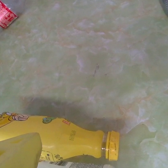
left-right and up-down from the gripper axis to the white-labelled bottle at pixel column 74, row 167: left 4.4 cm and down 14.4 cm
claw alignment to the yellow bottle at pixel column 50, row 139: left 8.0 cm and down 10.8 cm
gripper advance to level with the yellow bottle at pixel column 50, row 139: 10.1 cm
